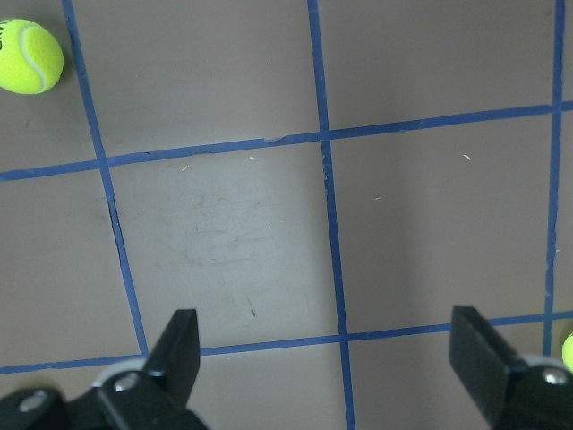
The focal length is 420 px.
[request] Work out how far the spot at column 59, row 255 is from the camera's viewpoint. Give it in inches. Answer in a sentence.
[reply] I'd estimate 18.7 inches.
[request] Please report the distance between the lens and the spot at column 263, row 168. Give it in inches. Tell me briefly.
[reply] 17.6 inches.
[request] farther from camera: the spot at column 391, row 85 or the spot at column 107, row 387? Answer in a sentence.
[reply] I think the spot at column 391, row 85.
[request] Find the real distance, not the image one, between the spot at column 391, row 327 and the spot at column 59, row 255. Give it in inches. Tell me briefly.
[reply] Around 15.4 inches.
